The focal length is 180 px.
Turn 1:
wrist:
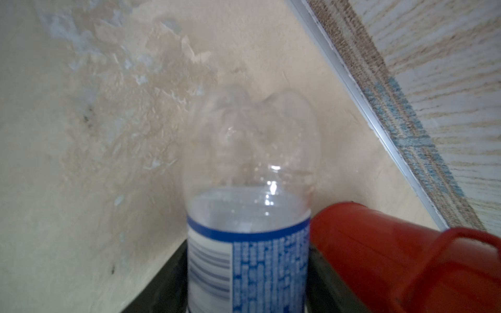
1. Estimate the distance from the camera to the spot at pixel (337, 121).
Roughly 137mm.
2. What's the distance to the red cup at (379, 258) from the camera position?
Roughly 82mm.
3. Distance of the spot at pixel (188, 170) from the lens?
Roughly 108mm.
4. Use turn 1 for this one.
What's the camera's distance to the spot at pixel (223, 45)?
Roughly 115mm.
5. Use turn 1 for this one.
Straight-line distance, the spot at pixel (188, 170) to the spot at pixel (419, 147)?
Roughly 247mm.
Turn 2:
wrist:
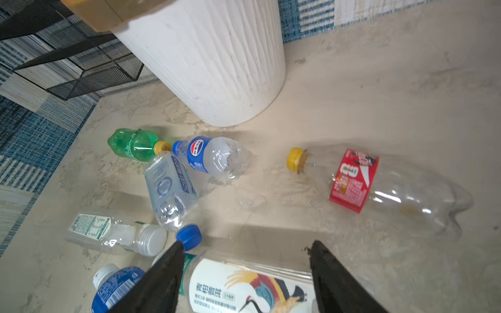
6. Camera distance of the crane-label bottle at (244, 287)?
Roughly 163mm.
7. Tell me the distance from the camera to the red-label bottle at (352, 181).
Roughly 174mm.
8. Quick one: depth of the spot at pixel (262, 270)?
Roughly 168mm.
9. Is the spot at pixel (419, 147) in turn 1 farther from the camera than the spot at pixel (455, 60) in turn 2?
No.
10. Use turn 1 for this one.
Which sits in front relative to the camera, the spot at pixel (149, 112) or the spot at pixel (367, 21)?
The spot at pixel (149, 112).
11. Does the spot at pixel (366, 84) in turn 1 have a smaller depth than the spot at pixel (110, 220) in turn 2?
Yes.
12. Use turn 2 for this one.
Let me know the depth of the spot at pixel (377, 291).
Roughly 176mm.
